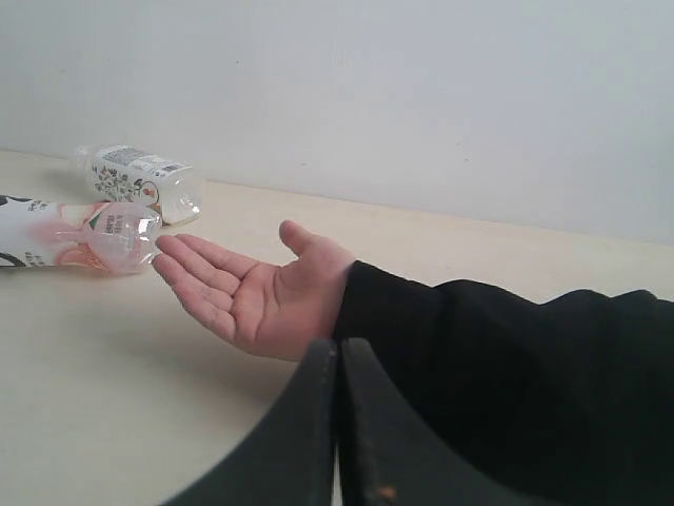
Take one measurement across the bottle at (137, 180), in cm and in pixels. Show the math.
True size ≈ 16.7 cm
Endpoints: (75, 160), (200, 202)
Size in the image = √((200 − 75)² + (202 − 160)²) = 132 px
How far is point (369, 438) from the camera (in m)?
0.077
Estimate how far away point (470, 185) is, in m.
0.682
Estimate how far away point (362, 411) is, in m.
0.085
